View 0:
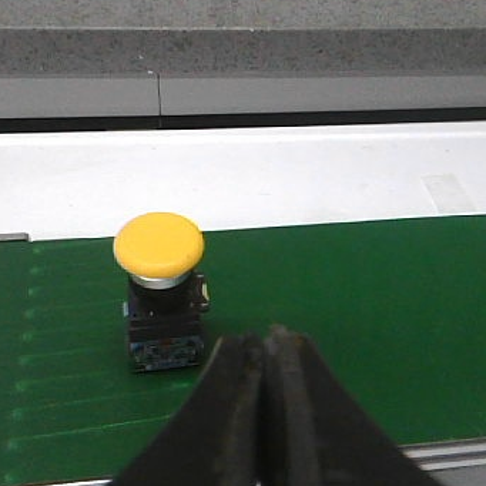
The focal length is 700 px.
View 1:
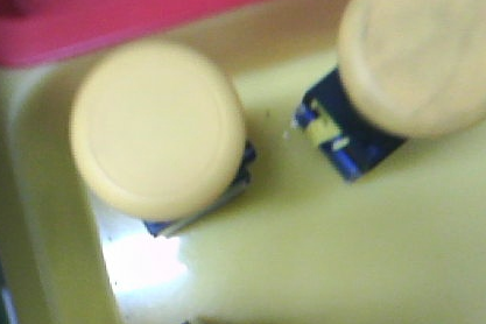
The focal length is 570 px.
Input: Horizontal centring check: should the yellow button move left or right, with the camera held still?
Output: right
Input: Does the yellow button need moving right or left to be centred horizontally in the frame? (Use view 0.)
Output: right
